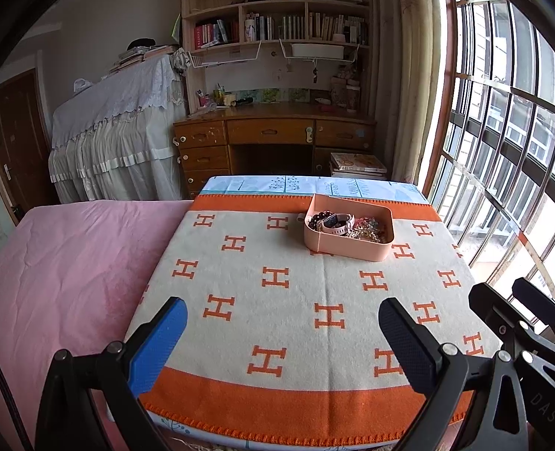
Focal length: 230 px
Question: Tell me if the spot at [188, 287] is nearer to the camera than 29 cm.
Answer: no

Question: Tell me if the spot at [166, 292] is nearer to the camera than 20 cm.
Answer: no

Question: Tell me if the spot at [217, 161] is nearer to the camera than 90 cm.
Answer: no

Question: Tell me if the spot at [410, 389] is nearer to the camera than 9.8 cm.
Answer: no

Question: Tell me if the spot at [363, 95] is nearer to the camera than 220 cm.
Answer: yes

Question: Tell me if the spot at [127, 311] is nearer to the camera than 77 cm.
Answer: yes

